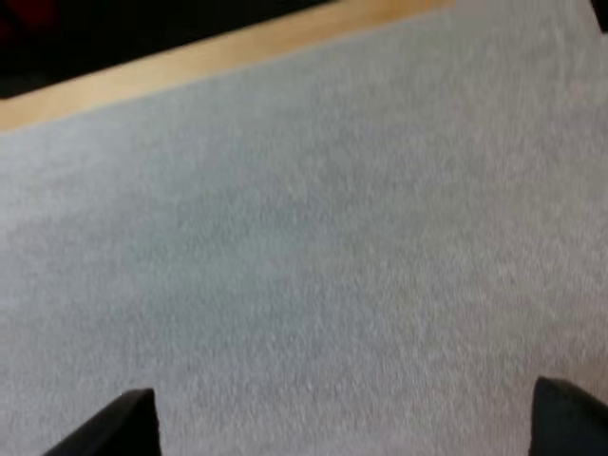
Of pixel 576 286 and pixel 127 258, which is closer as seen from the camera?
pixel 576 286

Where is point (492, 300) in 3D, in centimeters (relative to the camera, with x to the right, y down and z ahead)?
(13.2, 4.6, 42.1)

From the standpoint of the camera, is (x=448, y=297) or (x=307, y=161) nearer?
(x=448, y=297)

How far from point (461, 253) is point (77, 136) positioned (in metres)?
0.452

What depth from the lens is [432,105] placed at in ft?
1.677

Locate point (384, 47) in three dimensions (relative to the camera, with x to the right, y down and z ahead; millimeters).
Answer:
(70, -183, 559)

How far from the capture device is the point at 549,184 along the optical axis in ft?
1.460

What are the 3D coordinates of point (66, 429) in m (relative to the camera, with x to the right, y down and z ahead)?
(-0.207, 0.164, 0.495)

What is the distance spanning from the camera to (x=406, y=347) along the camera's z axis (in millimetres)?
427

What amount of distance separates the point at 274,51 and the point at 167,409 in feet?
1.216

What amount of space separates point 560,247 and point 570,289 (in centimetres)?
3.3

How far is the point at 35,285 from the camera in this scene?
58.0 centimetres

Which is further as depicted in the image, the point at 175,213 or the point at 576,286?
the point at 175,213

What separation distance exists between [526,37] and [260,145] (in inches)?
10.11

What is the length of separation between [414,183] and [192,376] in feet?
0.798

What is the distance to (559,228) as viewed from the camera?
428 mm

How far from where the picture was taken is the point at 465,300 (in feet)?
1.404

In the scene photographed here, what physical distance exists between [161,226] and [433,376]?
29.4cm

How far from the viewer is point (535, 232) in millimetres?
433

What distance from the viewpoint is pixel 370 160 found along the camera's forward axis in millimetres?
510

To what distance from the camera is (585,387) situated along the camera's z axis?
1.241 ft
